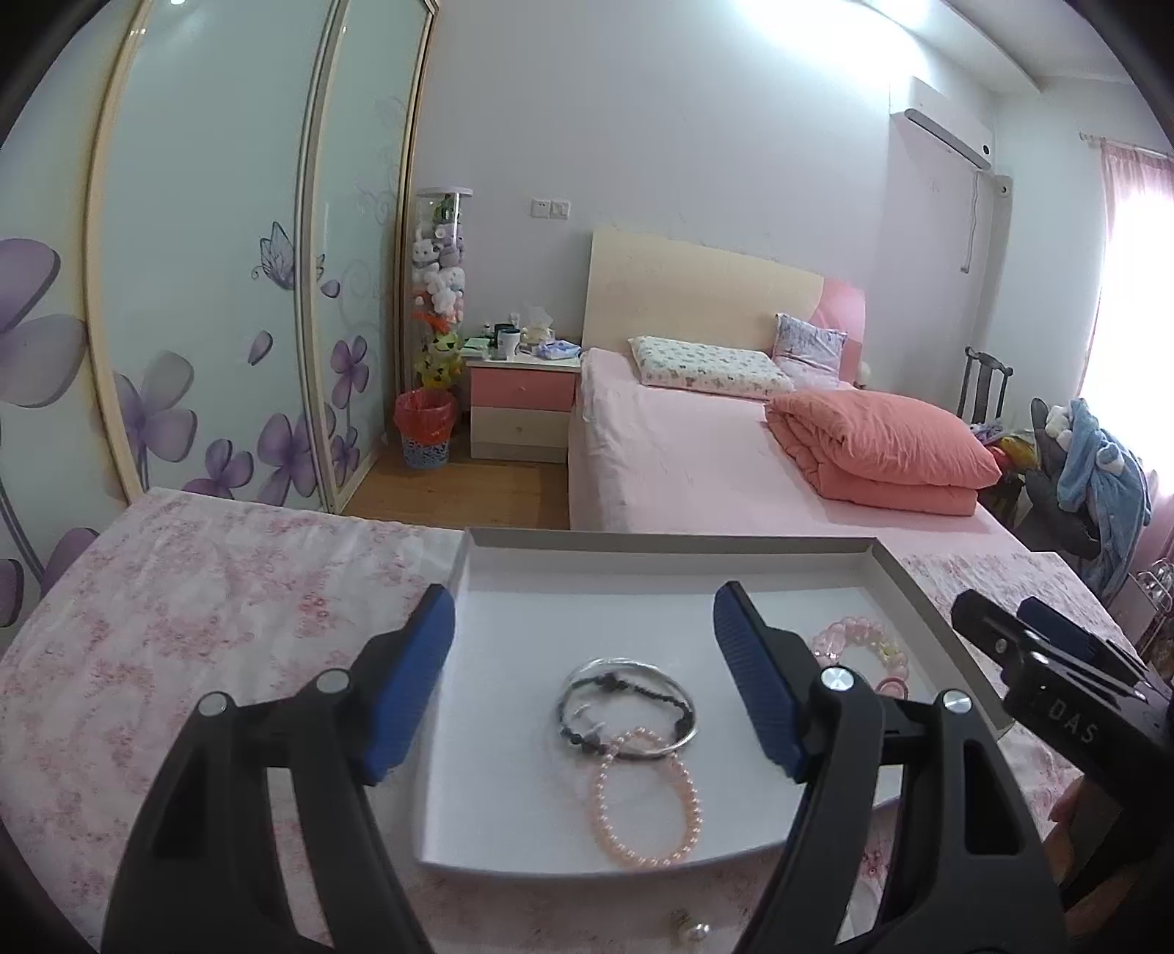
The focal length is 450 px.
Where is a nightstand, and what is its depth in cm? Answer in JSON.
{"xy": [523, 398], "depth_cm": 182.3}
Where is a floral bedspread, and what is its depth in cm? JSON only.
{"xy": [263, 594], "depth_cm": 23.6}
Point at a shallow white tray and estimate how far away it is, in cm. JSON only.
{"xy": [544, 604], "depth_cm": 27.3}
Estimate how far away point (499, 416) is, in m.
1.86
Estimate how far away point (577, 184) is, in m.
1.73
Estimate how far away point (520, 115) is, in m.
1.54
